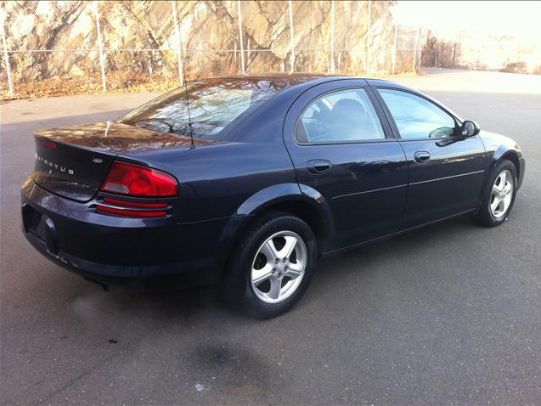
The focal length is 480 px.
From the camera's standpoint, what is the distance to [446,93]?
1796 cm

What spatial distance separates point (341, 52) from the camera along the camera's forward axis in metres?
25.4

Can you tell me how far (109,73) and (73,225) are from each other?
16.1 m

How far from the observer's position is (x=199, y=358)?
2838 mm

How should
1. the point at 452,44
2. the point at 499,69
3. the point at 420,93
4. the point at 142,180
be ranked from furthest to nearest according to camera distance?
the point at 452,44 > the point at 499,69 > the point at 420,93 > the point at 142,180

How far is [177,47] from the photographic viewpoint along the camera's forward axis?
1889 centimetres

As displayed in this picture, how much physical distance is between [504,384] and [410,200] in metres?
1.66

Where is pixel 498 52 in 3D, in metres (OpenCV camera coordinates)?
(8.05, -5.31, 17.07)

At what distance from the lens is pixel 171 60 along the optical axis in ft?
62.9

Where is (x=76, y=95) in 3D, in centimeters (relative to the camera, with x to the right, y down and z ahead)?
(-623, -346, 1560)

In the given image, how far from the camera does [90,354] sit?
2.85 metres

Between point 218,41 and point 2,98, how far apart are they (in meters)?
9.19

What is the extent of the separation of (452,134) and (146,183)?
2.91 meters

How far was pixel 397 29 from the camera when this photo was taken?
28.5 m

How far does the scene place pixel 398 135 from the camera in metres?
3.89

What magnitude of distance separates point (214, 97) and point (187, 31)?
57.4 feet

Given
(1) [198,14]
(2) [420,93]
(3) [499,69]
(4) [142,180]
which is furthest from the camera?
(1) [198,14]

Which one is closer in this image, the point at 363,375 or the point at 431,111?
the point at 363,375

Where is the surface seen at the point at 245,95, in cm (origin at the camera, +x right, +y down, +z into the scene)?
(-18, -77, 349)

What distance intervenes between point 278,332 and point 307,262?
1.75 feet

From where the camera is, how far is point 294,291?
3346 millimetres

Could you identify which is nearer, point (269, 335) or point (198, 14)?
point (269, 335)
